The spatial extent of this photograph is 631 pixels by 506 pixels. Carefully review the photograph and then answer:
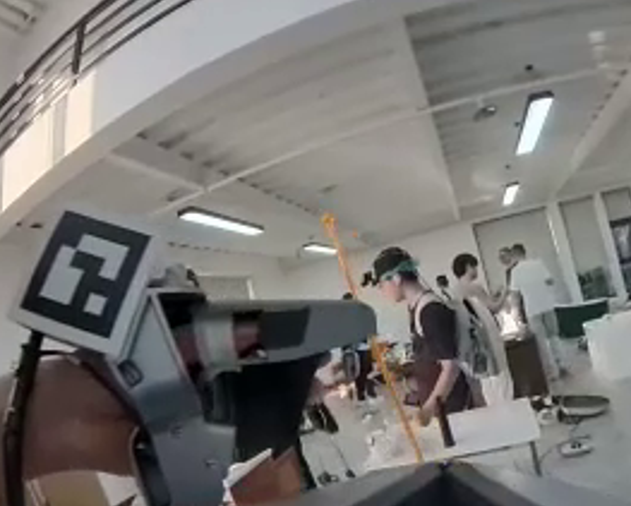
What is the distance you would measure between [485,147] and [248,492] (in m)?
3.852

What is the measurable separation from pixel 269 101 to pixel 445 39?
1.232 metres

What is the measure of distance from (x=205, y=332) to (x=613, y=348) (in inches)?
163.10

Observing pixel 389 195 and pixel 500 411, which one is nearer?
pixel 500 411

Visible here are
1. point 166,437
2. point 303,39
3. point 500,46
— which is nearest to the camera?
point 166,437

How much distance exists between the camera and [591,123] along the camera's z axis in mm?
3212

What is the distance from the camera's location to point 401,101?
107.72 inches

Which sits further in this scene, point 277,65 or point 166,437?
point 277,65

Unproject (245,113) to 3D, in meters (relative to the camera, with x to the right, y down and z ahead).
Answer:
(-0.524, -0.980, 2.673)

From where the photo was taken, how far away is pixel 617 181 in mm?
3682

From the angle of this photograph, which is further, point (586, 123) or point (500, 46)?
point (586, 123)

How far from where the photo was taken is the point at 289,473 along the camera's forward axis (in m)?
2.061

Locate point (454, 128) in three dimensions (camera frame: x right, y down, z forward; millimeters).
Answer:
(1257, -1230, 3247)

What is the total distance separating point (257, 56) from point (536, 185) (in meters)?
3.658

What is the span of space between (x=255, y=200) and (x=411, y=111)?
1911mm

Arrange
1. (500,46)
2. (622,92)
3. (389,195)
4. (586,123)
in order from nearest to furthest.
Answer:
(500,46), (622,92), (586,123), (389,195)

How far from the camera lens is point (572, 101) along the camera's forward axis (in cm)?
279.9

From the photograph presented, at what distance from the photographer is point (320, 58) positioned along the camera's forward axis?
2.187 metres

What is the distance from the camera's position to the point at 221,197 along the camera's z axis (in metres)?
3.762

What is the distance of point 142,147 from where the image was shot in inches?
106.82

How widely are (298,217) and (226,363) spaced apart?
444.4 centimetres

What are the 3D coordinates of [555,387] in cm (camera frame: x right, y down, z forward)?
(254.7, 149.4, 320.7)

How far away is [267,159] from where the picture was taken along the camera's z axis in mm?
3417
